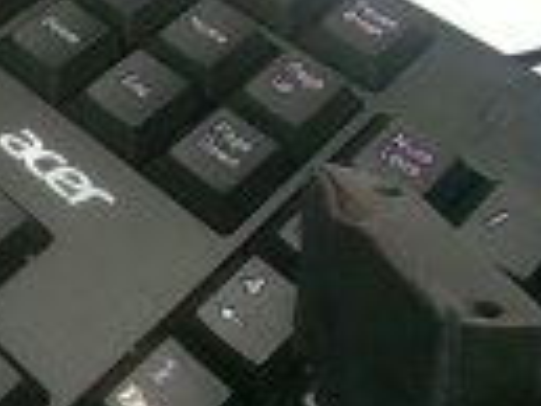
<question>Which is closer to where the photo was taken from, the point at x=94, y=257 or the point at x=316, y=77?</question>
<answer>The point at x=94, y=257.</answer>
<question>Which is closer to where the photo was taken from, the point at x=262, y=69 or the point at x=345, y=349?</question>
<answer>The point at x=345, y=349.</answer>
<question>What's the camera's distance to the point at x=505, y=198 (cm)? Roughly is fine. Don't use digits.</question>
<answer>Fifteen centimetres.</answer>
